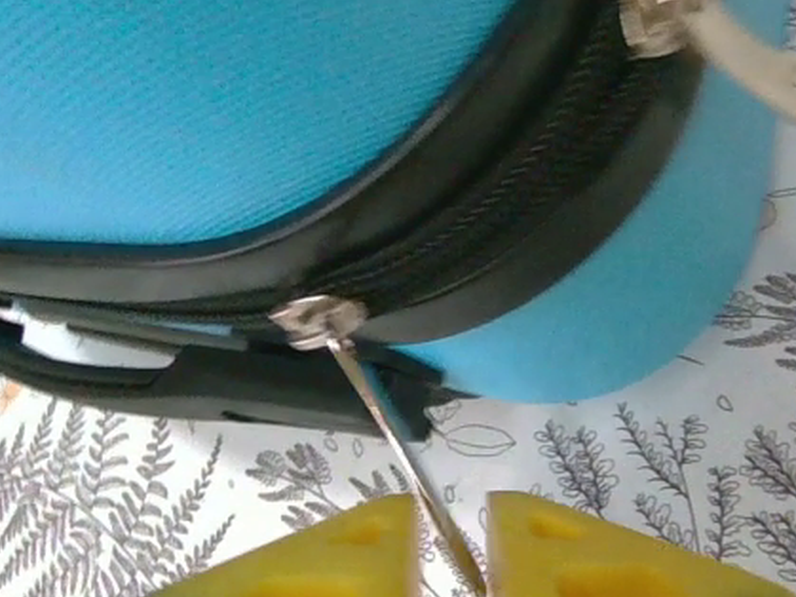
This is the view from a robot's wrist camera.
Sorting the black side handle located at (274, 385) and the black zipper track located at (565, 147) by pixel row counted from the top, smallest first, which ends up first in the list: the black side handle located at (274, 385) or the black zipper track located at (565, 147)? the black zipper track
An arm moving in from the image's left side grabs the first object it reaches horizontally. Which is it, the black side handle located at (274, 385) or the black zipper track located at (565, 147)? the black side handle
If you stuck a marker halfway between the black zipper track located at (565, 147) and the black side handle located at (274, 385), which side of the marker would the black side handle located at (274, 385) be on, right or left? left
Cropping in from just one edge, from which edge, top or bottom, would the black zipper track located at (565, 147) survive longer than the black side handle located at (274, 385)? bottom
